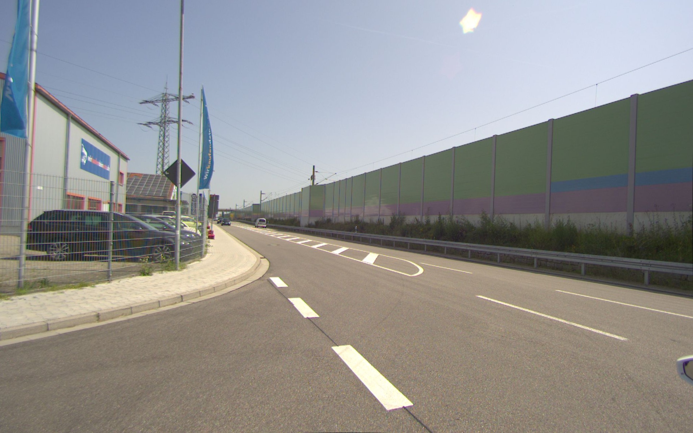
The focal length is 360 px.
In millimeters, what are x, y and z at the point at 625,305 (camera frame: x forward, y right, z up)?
(6930, 5395, -1625)

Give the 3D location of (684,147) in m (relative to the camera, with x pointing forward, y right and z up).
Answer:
(12.76, 12.05, 2.49)

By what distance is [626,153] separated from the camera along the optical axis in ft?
47.5

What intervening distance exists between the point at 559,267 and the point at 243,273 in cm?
1207

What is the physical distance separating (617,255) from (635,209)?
382cm

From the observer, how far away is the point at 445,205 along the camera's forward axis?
993 inches

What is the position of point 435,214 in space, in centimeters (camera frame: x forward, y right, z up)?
(2615, 637, 29)

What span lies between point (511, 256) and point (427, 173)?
11498 mm

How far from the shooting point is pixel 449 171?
24.9 m

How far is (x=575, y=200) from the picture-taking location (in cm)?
1640

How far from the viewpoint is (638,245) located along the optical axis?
12.9 m

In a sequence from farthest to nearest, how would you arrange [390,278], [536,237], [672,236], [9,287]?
1. [536,237]
2. [672,236]
3. [390,278]
4. [9,287]

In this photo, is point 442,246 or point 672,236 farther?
point 442,246

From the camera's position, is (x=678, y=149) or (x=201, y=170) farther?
(x=201, y=170)

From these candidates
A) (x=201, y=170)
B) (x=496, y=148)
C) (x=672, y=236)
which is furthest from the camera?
(x=496, y=148)

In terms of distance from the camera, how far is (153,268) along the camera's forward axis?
916cm

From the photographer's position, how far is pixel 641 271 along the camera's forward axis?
11113mm

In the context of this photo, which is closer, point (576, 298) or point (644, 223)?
point (576, 298)

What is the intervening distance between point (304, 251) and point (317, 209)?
35.9m

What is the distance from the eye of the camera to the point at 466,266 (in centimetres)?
1274

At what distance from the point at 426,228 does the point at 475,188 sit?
15.5 feet

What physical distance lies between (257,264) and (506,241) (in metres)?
13.0

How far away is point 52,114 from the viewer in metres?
20.6
